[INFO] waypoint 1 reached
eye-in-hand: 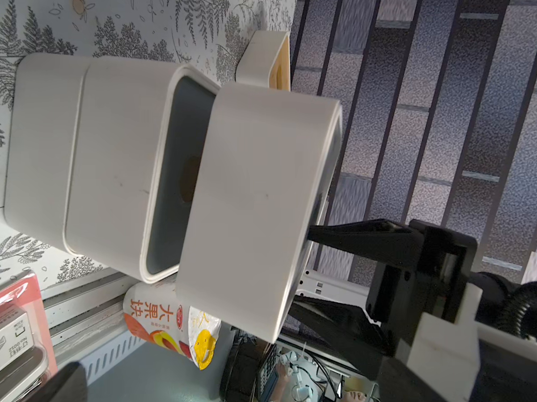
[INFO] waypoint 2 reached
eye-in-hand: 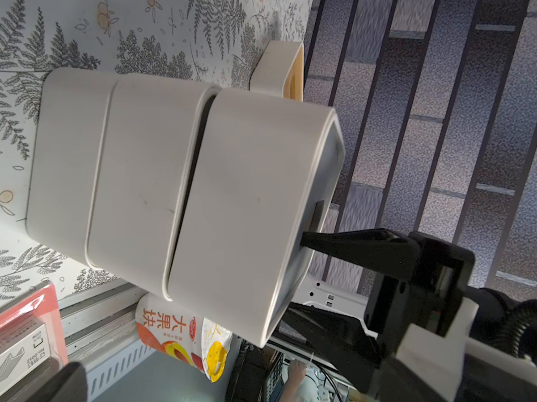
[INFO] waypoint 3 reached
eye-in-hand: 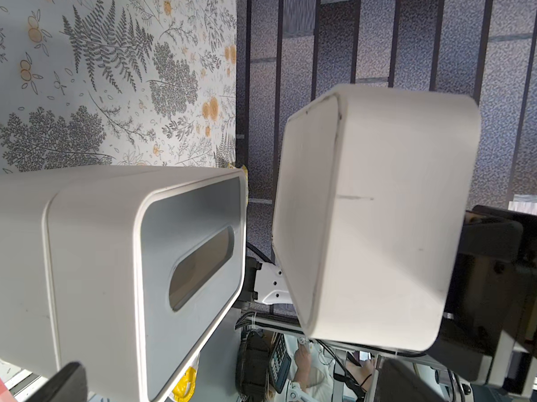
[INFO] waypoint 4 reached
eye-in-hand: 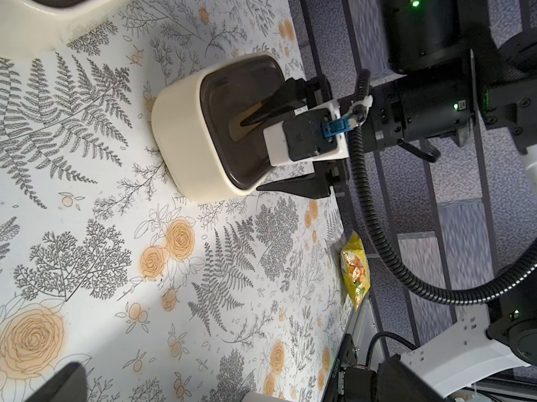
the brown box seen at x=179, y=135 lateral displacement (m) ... left 0.04
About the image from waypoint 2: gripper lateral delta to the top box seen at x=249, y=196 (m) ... right 0.01
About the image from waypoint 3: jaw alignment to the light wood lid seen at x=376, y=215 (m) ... right 0.06; up 0.02
